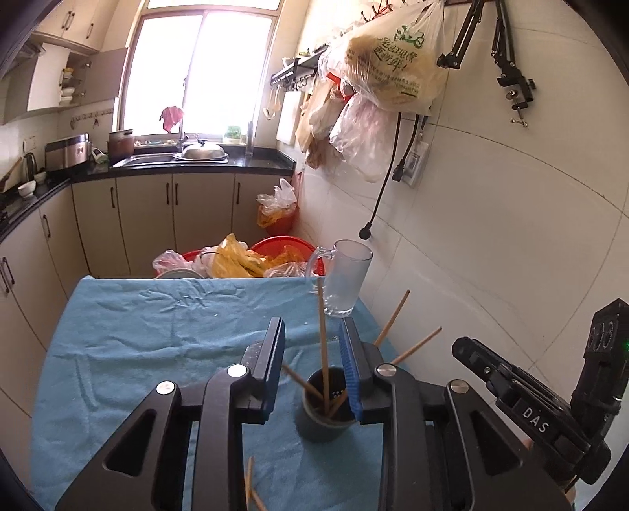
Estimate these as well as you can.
[request] Which of the dark cylindrical holder near x=320, y=427 or the blue cloth near x=138, y=334 is the shorter distance from the camera?
[reply] the dark cylindrical holder
[request] distance from camera to the spot at pixel x=154, y=328?
[reply] 36.8 centimetres
[request] distance camera the spot at pixel x=236, y=141
[reply] 162.0 centimetres
[request] Of the spot at pixel x=232, y=246 and the spot at pixel x=232, y=332, is the latter farther from the camera? Answer yes or no.
[reply] no
